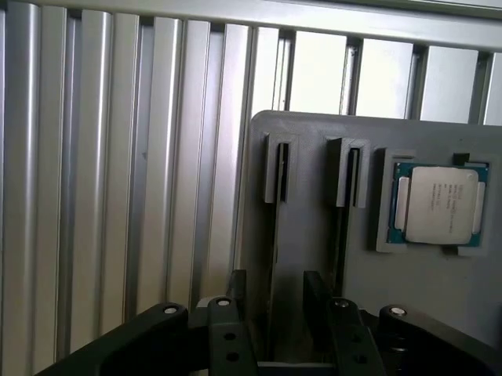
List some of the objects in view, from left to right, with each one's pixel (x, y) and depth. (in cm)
1. gray plastic tray: [295, 222]; 17.9 cm
2. silver computer processor: [441, 204]; 16.6 cm

